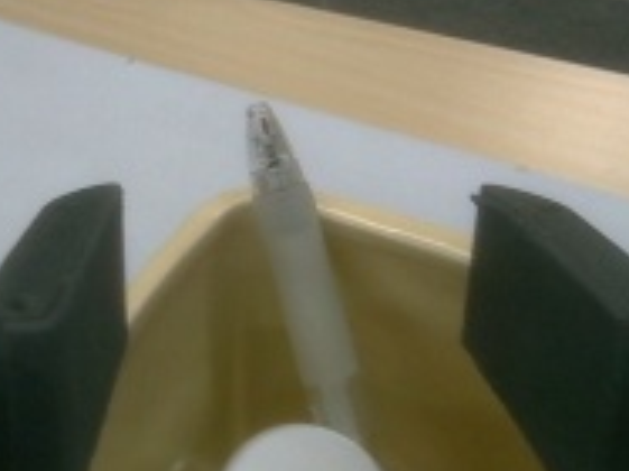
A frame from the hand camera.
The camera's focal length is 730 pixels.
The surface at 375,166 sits 0.306 m from the camera.
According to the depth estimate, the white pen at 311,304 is 0.151 m from the camera.
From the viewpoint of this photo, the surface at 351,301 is 0.157 m away.
